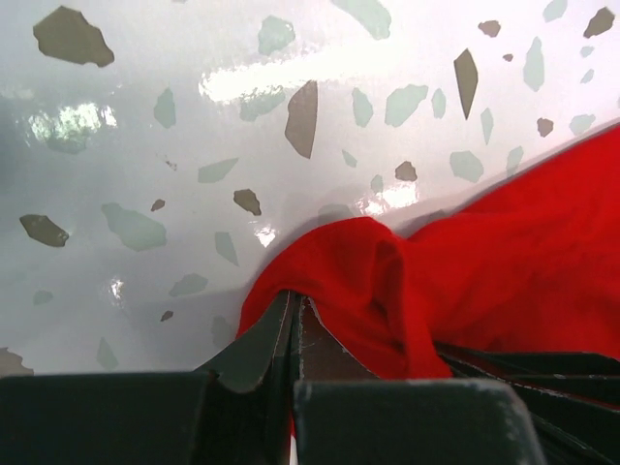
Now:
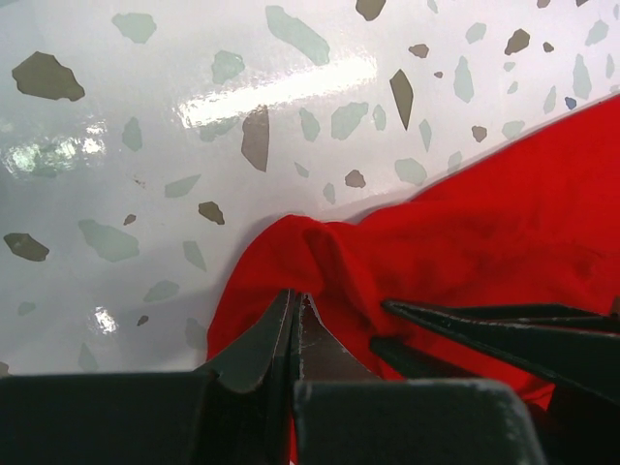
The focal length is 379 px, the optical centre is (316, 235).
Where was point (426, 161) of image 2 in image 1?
[484, 155]
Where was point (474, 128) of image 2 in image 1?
[539, 120]
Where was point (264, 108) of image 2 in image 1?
[314, 85]
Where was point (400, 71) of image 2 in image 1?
[466, 50]
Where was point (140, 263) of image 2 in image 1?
[167, 253]
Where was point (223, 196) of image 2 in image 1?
[261, 183]
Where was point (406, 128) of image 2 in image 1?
[466, 117]
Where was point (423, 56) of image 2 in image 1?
[494, 35]
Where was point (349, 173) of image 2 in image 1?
[400, 165]
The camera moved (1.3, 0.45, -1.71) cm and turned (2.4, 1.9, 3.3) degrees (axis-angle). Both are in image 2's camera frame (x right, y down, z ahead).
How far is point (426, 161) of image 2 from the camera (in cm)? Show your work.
Same point in image 1: (484, 155)
Lens distortion: small
Corrected for the turn = (484, 155) rotated by (-2.4, -1.9, -3.3) degrees = (464, 163)
Parallax in x = 464 − 426 = 38 px
Pixels from centre = 464 − 316 = 148 px
Depth = (focal length × move right − pixels from centre × move ahead) ÷ parallax = (379 × 1.3 − 148 × (-1.71)) ÷ 38 = (492.7 − (-253.08)) ÷ 38 = 745.78 ÷ 38 = 19.6 cm
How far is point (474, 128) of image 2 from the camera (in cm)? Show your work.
Same point in image 1: (539, 120)
Lens distortion: small
Corrected for the turn = (539, 120) rotated by (-2.4, -1.9, -3.3) degrees = (514, 127)
Parallax in x = 514 − 474 = 40 px
Pixels from centre = 514 − 316 = 198 px
Depth = (focal length × move right − pixels from centre × move ahead) ÷ parallax = (379 × 1.3 − 198 × (-1.71)) ÷ 40 = (492.7 − (-338.58)) ÷ 40 = 831.28 ÷ 40 = 20.8 cm
